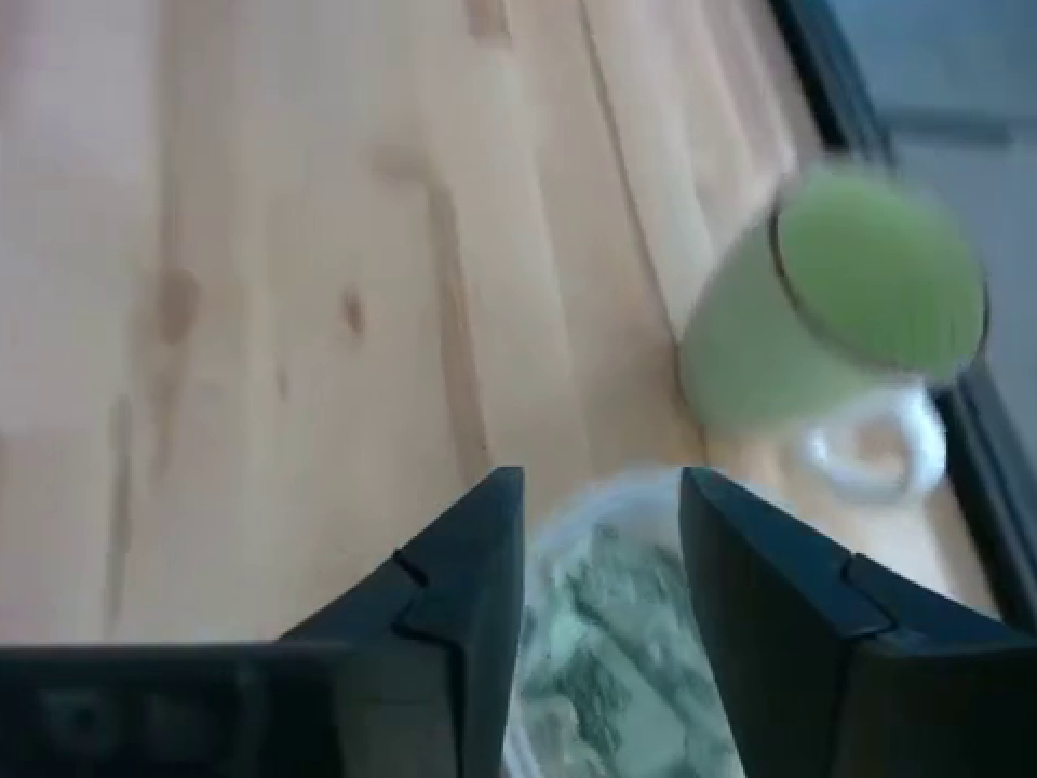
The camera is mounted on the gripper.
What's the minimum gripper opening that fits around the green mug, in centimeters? approximately 8.6 centimetres
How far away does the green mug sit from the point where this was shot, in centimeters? approximately 24.3 centimetres
